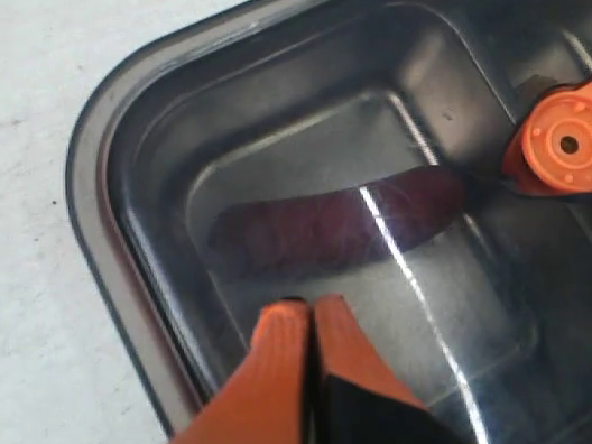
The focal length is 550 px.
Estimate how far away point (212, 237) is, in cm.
19.6
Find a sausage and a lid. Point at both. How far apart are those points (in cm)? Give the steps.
Sausage: pixel (329, 224), depth ≈ 18.8 cm
Lid: pixel (172, 118), depth ≈ 16.5 cm
Difference across the image ≈ 5.8 cm
Depth difference = 18.8 - 16.5 = 2.3 cm
Total distance = √(difference across the image² + depth difference²) = √(5.8² + 2.3²) = 6.2 cm
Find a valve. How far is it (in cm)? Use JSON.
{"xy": [573, 146], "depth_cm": 16.0}
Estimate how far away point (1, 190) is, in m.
0.198
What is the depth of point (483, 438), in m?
0.196
